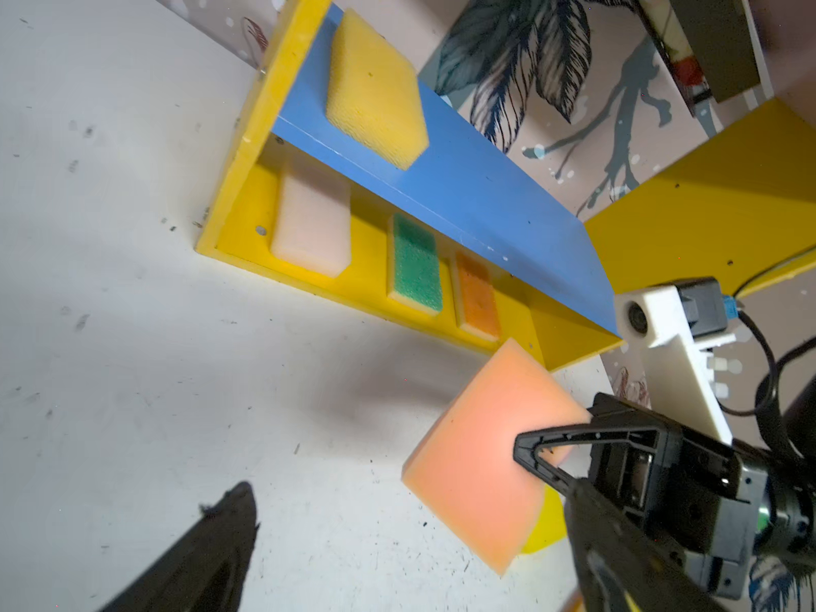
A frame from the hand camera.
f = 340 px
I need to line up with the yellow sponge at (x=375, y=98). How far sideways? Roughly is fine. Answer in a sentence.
That's 19 mm to the left.
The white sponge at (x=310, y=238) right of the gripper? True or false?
false
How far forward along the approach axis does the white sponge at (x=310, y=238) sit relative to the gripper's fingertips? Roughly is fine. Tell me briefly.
Approximately 246 mm.
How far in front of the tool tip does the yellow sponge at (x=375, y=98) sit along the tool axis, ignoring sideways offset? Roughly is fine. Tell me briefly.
About 201 mm, forward only.
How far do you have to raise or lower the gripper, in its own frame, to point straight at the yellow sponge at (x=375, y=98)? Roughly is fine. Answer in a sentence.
You need 96 mm up.
